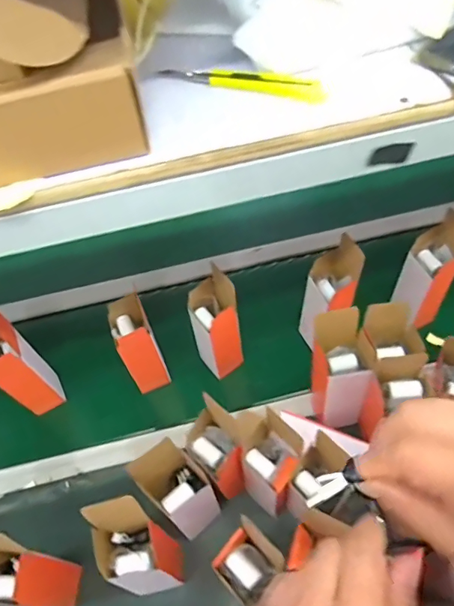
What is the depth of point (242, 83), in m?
0.402
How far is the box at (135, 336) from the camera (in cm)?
78.7
